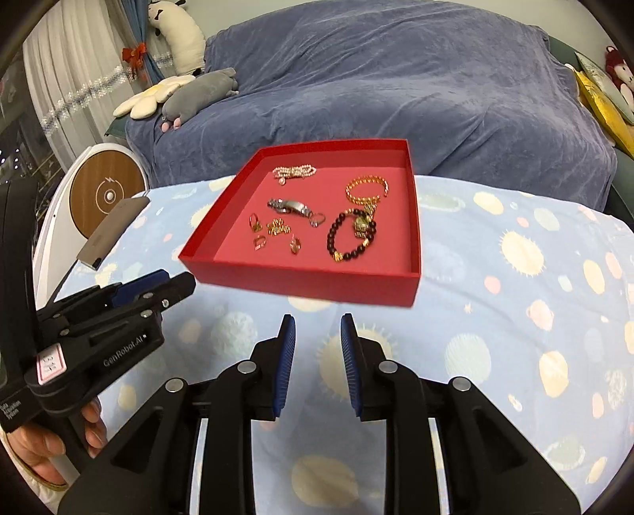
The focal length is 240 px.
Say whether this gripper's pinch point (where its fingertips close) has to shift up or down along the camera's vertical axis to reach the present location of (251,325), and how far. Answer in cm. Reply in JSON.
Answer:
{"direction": "down", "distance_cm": 2.9}

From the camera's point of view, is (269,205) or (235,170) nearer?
(269,205)

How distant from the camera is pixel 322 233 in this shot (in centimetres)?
28.7

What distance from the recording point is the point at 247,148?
820 mm

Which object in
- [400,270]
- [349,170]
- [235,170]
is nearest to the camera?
[400,270]

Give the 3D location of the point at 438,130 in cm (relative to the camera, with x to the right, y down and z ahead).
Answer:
(36.3, -38.1, 59.3)

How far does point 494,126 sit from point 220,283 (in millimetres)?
828

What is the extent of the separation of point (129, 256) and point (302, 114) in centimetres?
65.5

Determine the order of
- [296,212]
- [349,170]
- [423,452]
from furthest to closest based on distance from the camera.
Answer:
[349,170] → [296,212] → [423,452]

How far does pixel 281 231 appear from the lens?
11.88 inches

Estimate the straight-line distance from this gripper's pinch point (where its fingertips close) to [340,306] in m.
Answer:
0.10

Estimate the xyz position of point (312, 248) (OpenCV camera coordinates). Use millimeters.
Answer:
(-6, -10, 275)

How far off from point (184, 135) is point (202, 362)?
1.03m

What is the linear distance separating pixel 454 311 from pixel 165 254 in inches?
15.13

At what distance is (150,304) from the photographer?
0.385ft

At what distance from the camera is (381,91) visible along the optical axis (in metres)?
0.65

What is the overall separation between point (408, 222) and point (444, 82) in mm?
848

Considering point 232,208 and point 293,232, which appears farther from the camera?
point 232,208

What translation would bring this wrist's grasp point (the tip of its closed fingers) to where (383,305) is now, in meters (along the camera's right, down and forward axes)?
(0.058, 0.006, 0.081)

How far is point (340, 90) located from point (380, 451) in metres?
0.93

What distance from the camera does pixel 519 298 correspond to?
7.13 inches

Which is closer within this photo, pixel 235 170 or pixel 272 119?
pixel 272 119

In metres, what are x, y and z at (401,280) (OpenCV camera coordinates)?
(0.063, 0.017, 0.175)

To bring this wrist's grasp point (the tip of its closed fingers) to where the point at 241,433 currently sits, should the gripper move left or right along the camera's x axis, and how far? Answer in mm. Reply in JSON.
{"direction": "left", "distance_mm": 21}

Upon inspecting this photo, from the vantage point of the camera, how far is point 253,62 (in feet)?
3.35

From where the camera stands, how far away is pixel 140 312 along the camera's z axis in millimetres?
110

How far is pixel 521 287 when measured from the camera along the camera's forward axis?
18.8 centimetres
